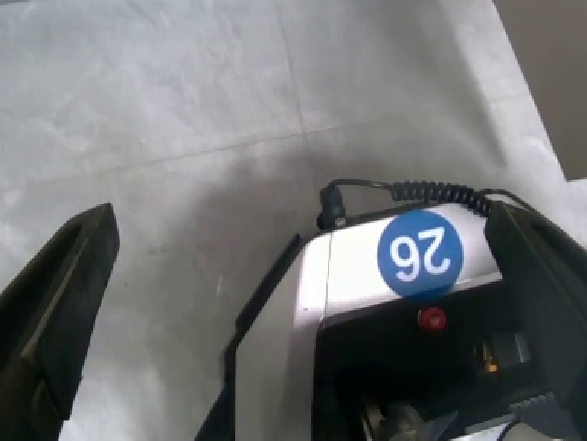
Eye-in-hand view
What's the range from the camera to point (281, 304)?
52.9 centimetres

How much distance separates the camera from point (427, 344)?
54.4 centimetres

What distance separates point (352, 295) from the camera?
53.7 centimetres

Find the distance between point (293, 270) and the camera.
53.0 centimetres

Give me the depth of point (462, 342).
54.7 centimetres

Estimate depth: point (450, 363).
54.5 centimetres

